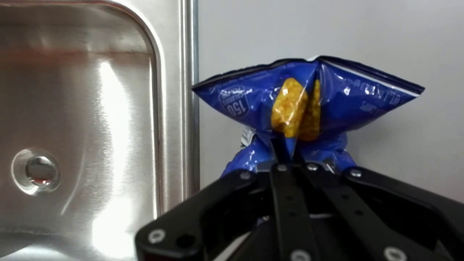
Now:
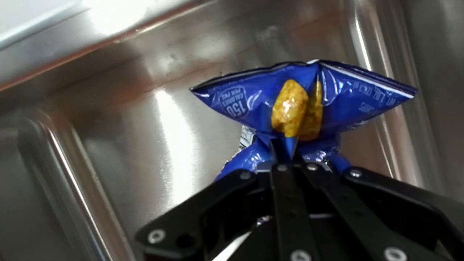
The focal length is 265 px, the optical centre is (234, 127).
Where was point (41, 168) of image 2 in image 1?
out of view
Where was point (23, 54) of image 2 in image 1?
out of view
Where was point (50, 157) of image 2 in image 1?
out of view
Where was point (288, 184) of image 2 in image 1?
on the gripper
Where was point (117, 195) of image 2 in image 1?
out of view
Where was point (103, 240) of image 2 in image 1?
out of view
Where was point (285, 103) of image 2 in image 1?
moved
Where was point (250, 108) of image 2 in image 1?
moved
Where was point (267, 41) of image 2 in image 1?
[87, 53]
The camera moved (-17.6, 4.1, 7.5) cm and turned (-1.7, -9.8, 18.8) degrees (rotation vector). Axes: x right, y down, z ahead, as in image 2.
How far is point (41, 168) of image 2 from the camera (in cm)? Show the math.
In image 1: out of view, so can't triangulate
Estimated depth ≈ 30.5 cm
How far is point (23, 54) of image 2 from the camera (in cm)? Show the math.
In image 1: out of view, so can't triangulate
Estimated depth ≈ 19.6 cm
